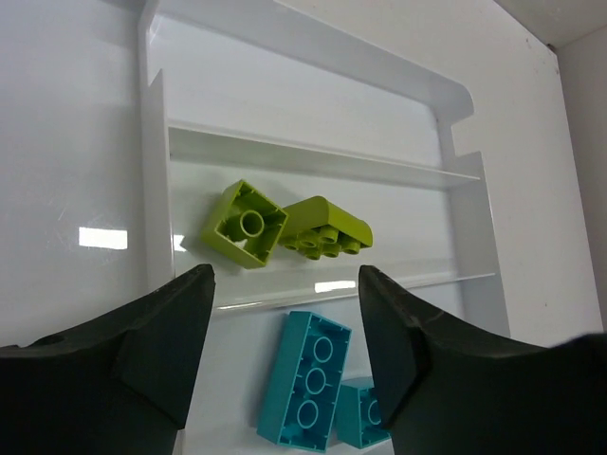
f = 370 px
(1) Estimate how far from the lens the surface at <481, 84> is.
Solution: 41.0 centimeters
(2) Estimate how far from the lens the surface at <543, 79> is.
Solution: 53.5 centimeters
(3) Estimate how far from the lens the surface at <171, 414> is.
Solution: 10.0 centimeters
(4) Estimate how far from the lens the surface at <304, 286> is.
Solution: 22.1 centimeters
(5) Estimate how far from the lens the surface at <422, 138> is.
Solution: 32.0 centimeters
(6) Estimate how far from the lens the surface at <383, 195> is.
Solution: 27.6 centimeters
